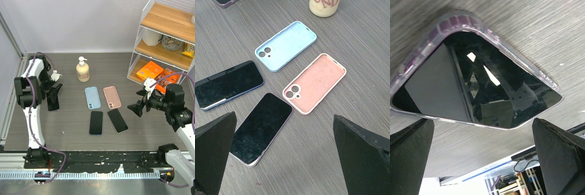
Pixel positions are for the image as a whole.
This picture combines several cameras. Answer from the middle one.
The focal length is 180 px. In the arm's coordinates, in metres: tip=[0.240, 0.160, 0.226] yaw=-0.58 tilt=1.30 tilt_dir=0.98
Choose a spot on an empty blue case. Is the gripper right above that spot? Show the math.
Empty blue case: pixel (286, 45)
Spot straight below the gripper: (280, 150)
Error right in the picture ≈ 0.009 m
Error up in the picture ≈ 0.247 m
Picture right, in the arm's axes = (cos(yaw), sin(yaw)) = (cos(-0.58), sin(-0.58)) = (0.836, -0.548)
Picture up, in the arm's axes = (-sin(yaw), cos(yaw)) = (0.548, 0.836)
Move = error right × picture right + error up × picture up = 0.009 × (0.836, -0.548) + 0.247 × (0.548, 0.836) = (0.143, 0.202) m
Target = tip + move = (0.240, 0.160) + (0.143, 0.202) = (0.383, 0.362) m
Distance to move = √(0.143² + 0.202²) = 0.247 m
Lined up (within 0.02 m)? 0.247 ≥ 0.02, so no
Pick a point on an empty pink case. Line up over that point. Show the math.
Empty pink case: pixel (314, 83)
Spot straight below the gripper: (280, 150)
Error right in the picture ≈ 0.074 m
Error up in the picture ≈ 0.146 m
Picture right, in the arm's axes = (cos(yaw), sin(yaw)) = (cos(-0.58), sin(-0.58)) = (0.836, -0.548)
Picture up, in the arm's axes = (-sin(yaw), cos(yaw)) = (0.548, 0.836)
Move = error right × picture right + error up × picture up = 0.074 × (0.836, -0.548) + 0.146 × (0.548, 0.836) = (0.142, 0.082) m
Target = tip + move = (0.240, 0.160) + (0.142, 0.082) = (0.382, 0.242) m
Distance to move = √(0.142² + 0.082²) = 0.164 m
Lined up already (within 0.02 m)? 0.164 ≥ 0.02, so no
